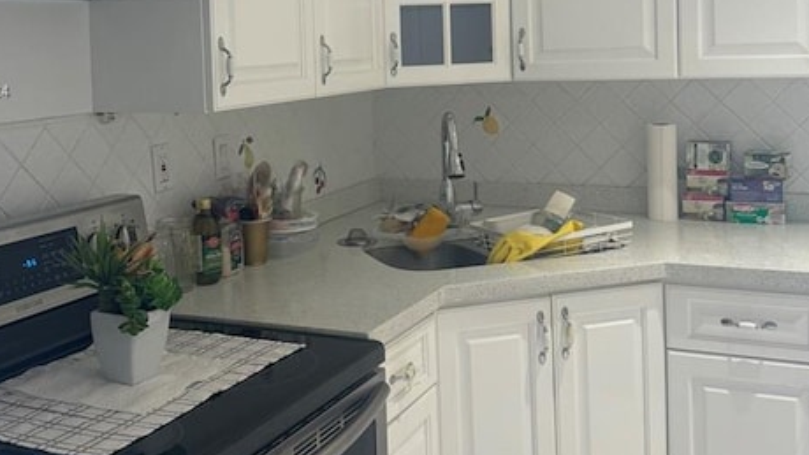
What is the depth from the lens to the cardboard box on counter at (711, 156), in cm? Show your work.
Edges: (684, 158), (732, 158)
Real span across the line of sight ≈ 14.7 cm
Apparent span = 732 - 684 = 48 px
Focal length ≈ 1000 px
Distance = focal length * real span / apparent span = 1000 * 14.7 / 48 = 306.2 cm
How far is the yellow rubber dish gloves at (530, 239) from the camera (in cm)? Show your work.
Edges: (488, 254), (582, 228)
Real span across the line of sight ≈ 25.8 cm
Apparent span = sqrt((582 - 488)^2 + (254 - 228)^2) = 98 px
Distance = focal length * real span / apparent span = 1000 * 25.8 / 98 = 263.3 cm
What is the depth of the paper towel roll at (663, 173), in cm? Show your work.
Edges: (663, 123), (663, 223)
Real span across the line of sight ≈ 30.7 cm
Apparent span = 223 - 123 = 100 px
Distance = focal length * real span / apparent span = 1000 * 30.7 / 100 = 307.0 cm
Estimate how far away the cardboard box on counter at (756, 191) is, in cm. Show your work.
Edges: (729, 188), (784, 190)
Real span across the line of sight ≈ 16.5 cm
Apparent span = sqrt((784 - 729)^2 + (190 - 188)^2) = 55 px
Distance = focal length * real span / apparent span = 1000 * 16.5 / 55 = 300.0 cm
